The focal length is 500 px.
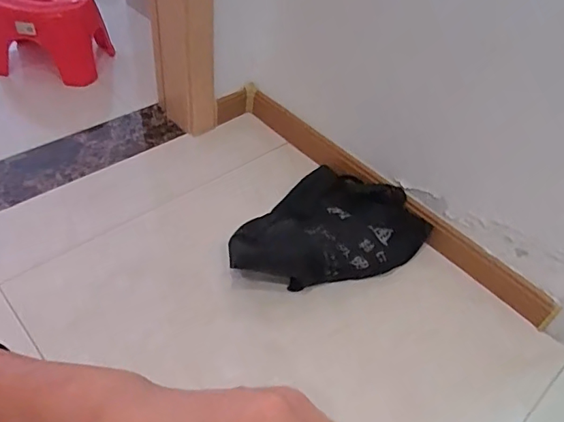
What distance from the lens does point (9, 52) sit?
1.467m

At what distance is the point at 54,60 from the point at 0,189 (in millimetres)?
525

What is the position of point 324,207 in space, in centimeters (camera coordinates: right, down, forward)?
(9.2, -0.8, 107.6)

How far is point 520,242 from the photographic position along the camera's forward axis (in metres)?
0.959

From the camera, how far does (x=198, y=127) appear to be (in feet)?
4.492

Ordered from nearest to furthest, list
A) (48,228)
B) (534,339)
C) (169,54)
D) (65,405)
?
(65,405) → (534,339) → (48,228) → (169,54)

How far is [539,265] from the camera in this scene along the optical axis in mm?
931

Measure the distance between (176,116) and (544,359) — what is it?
1.034 meters

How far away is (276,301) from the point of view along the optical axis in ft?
3.233

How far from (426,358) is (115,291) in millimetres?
603

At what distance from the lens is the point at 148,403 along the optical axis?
21.9cm

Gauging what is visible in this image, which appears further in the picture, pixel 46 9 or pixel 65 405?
pixel 46 9

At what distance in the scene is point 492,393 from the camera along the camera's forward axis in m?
0.861

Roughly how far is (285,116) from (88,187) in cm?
52.2

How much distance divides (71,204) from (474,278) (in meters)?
0.867

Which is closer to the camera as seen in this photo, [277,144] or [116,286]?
[116,286]

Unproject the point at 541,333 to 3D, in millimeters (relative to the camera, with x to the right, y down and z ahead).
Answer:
(498, 235, 953)

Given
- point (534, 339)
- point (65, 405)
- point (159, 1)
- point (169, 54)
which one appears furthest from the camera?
point (169, 54)

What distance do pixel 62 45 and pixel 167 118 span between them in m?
0.399

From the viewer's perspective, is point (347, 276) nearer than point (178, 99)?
Yes

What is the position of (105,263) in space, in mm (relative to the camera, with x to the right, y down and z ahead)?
(-353, 106, 992)

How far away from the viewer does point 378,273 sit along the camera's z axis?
1024 millimetres

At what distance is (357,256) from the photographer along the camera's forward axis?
98.3 centimetres
